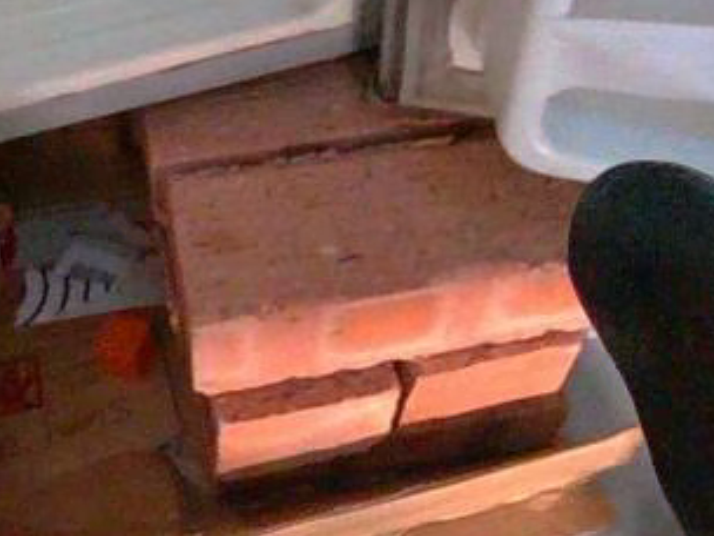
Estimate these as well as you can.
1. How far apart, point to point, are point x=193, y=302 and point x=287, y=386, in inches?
2.8 inches
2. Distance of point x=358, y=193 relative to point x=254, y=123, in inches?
2.6 inches
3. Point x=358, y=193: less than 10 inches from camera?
Nope
